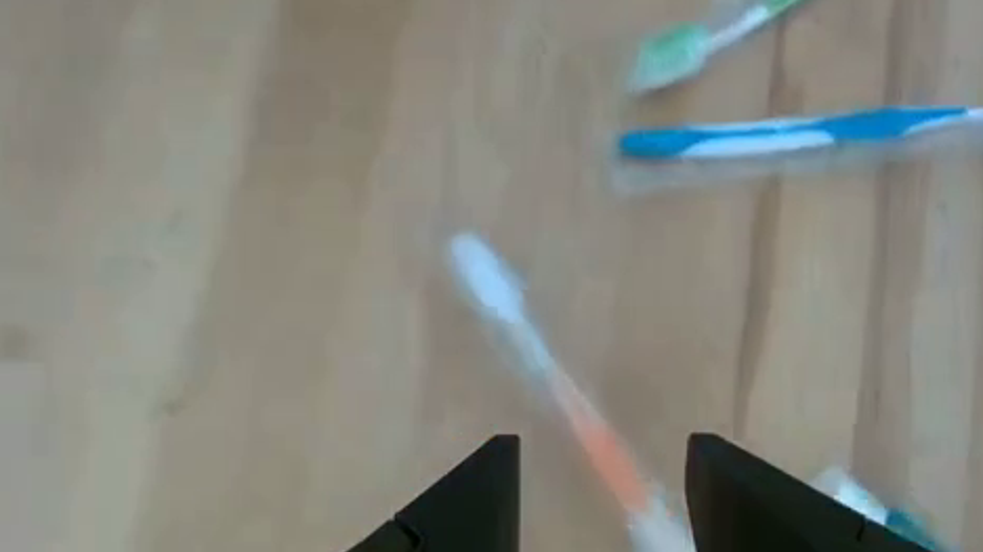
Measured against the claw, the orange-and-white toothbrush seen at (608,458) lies right.
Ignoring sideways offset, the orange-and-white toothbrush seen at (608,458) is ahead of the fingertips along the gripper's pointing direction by 4.2 in.
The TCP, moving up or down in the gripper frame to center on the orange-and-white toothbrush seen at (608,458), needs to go 2.4 in down.
